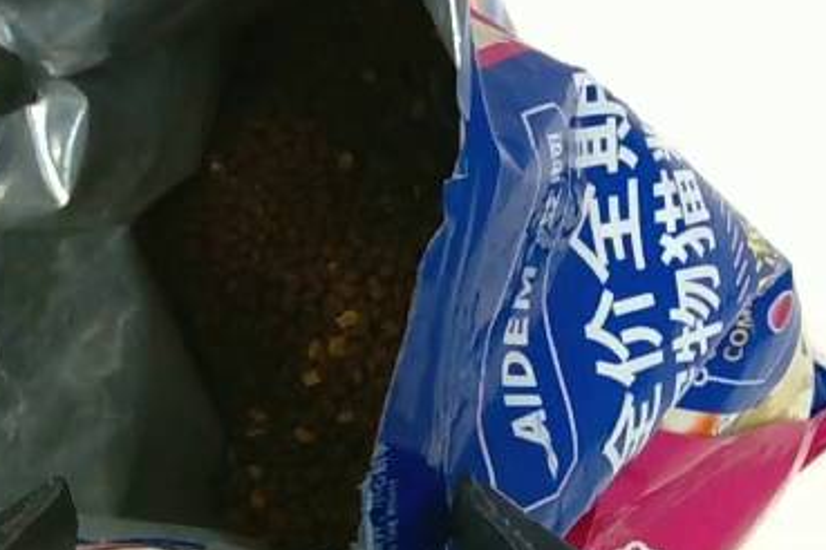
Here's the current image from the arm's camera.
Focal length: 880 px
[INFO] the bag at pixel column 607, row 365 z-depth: 0.174 meters
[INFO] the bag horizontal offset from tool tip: Right by 0.068 meters
